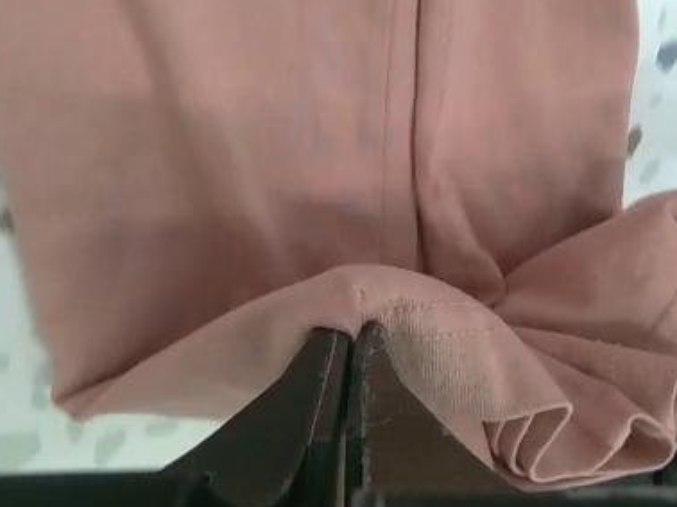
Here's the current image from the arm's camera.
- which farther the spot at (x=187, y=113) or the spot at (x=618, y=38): The spot at (x=618, y=38).
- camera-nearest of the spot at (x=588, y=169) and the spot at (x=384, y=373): The spot at (x=384, y=373).
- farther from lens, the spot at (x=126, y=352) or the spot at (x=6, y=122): The spot at (x=126, y=352).
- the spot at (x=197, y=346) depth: 185 mm.
